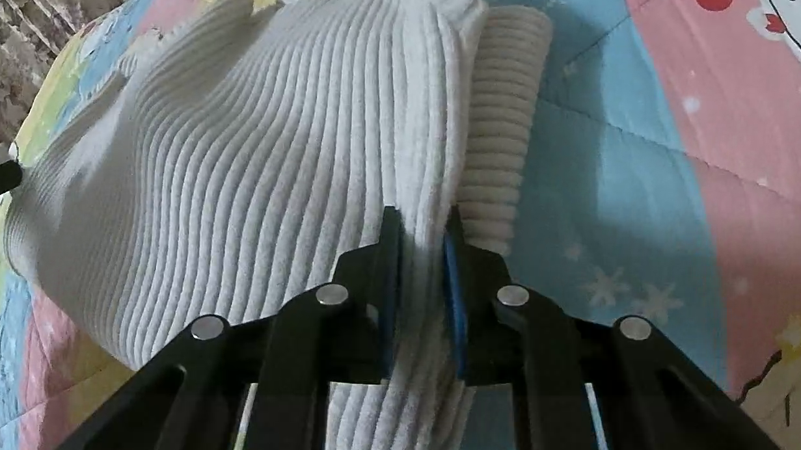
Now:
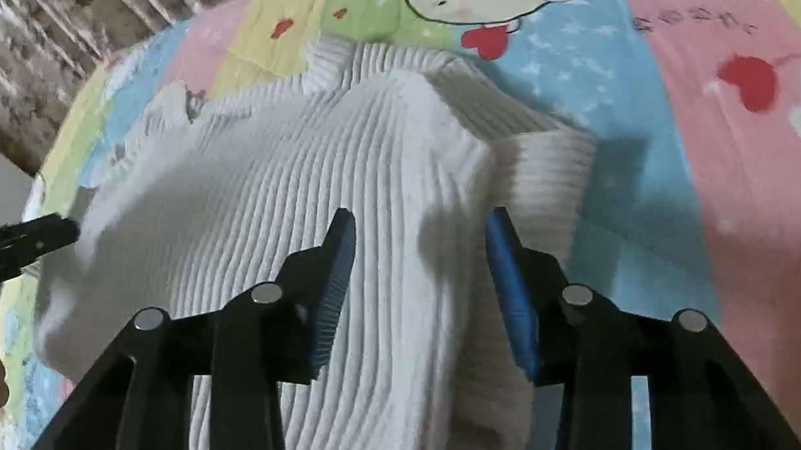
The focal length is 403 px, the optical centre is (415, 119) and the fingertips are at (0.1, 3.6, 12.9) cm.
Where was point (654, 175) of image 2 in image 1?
[613, 61]
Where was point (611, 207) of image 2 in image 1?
[573, 90]
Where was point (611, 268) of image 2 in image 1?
[575, 142]
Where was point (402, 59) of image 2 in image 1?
out of view
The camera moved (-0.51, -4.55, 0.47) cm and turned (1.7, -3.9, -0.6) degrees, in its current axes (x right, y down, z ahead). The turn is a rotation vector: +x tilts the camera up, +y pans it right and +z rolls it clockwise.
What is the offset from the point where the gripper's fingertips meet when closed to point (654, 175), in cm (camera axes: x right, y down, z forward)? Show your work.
Same point in image 1: (613, 61)
Lens distortion: too large to triangulate
Estimated depth ≈ 15.5 cm
Right of the camera ≈ 10.6 cm
Down from the camera ≈ 2.5 cm
Offset = (right, down, depth) − fingertips = (10.6, 2.5, 15.5) − (0.1, 3.6, 12.9) = (10.5, -1.1, 2.6) cm
If I closed now, would that point be between the fingertips? no
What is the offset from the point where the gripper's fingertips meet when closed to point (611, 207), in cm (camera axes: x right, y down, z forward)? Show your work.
Same point in image 1: (573, 90)
Lens distortion: too large to triangulate
Estimated depth ≈ 15.5 cm
Right of the camera ≈ 8.4 cm
Down from the camera ≈ 3.8 cm
Offset = (right, down, depth) − fingertips = (8.4, 3.8, 15.5) − (0.1, 3.6, 12.9) = (8.3, 0.2, 2.6) cm
If I closed now, would that point be between the fingertips? no
